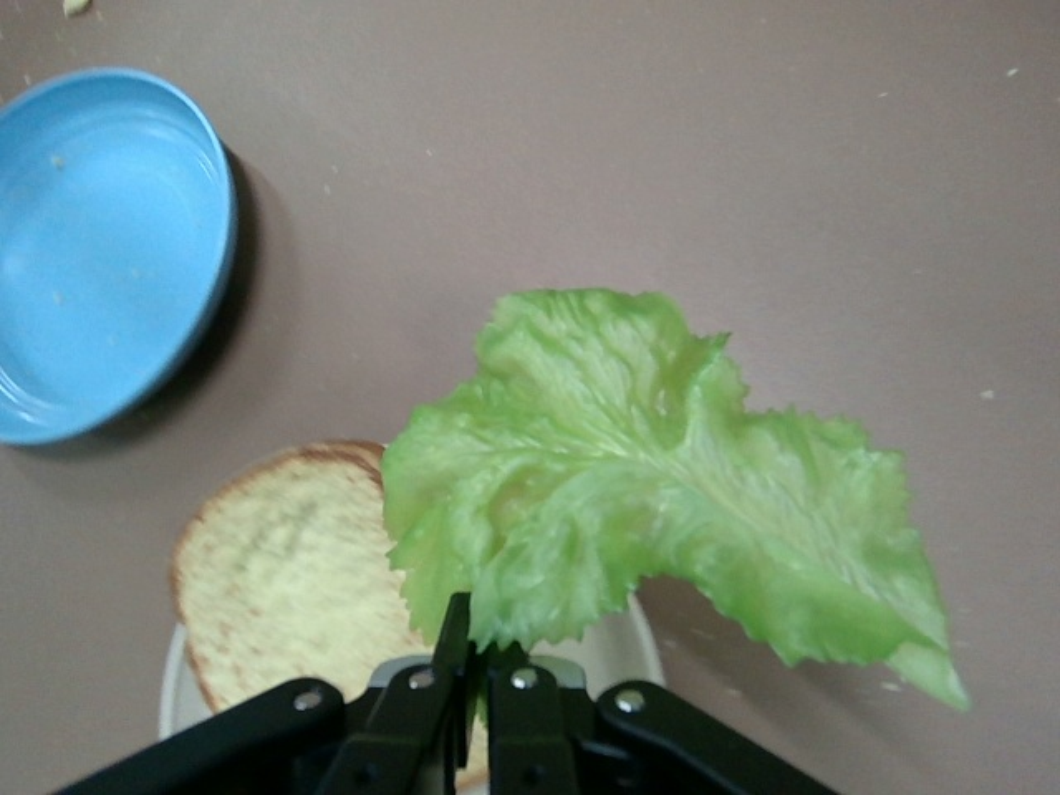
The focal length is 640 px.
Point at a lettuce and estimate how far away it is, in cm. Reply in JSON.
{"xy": [602, 459], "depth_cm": 15.5}
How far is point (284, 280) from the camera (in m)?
0.32
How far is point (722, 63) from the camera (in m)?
0.29
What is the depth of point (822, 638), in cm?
13.4
